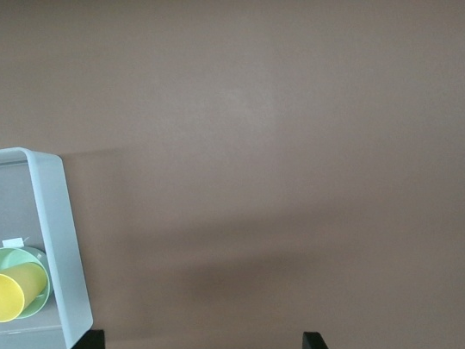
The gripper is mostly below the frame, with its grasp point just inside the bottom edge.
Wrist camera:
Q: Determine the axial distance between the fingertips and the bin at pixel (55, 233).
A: 0.327 metres
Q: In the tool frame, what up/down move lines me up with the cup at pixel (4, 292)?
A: Down 0.080 metres
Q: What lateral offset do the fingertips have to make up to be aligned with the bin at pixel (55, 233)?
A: Left 0.243 metres
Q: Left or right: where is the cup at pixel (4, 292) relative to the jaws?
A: Left
